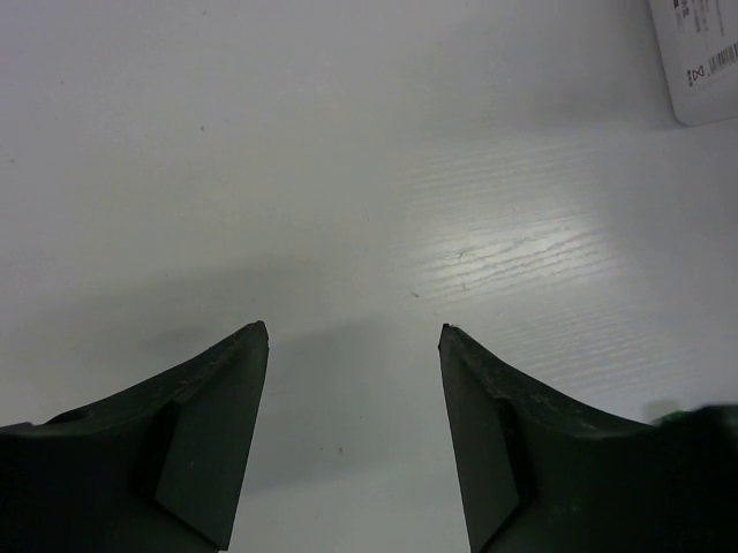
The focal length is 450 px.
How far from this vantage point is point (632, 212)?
0.813 feet

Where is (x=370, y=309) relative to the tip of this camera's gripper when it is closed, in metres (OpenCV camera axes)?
(0.005, -0.001, 0.096)

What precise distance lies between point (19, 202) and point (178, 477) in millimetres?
238

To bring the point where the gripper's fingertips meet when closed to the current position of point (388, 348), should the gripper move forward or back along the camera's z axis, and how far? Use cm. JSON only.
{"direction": "forward", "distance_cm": 9.6}

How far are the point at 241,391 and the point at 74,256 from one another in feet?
0.596

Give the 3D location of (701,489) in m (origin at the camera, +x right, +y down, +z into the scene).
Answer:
(0.027, 0.017, 0.037)

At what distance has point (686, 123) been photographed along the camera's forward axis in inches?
9.64

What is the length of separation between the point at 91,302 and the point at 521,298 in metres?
0.235

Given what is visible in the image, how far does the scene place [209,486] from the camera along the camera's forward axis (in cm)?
10.0

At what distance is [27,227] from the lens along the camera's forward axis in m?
0.244

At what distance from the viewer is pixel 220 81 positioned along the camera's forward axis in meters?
0.247

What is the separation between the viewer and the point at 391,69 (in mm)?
248

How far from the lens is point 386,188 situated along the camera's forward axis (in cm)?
24.7

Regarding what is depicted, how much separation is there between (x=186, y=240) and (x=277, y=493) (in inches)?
5.76

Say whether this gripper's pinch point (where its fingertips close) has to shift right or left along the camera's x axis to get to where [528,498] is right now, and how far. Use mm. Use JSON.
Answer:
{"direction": "right", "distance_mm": 30}

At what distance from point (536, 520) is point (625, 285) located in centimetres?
21.5

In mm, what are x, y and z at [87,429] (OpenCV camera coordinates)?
(-40, 21, 63)

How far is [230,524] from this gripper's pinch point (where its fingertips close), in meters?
0.064

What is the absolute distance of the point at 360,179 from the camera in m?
0.247

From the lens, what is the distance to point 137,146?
246 mm

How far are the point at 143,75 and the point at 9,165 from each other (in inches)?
3.46

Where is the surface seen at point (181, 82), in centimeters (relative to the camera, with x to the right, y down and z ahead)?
(-10.5, -10.7, 24.6)
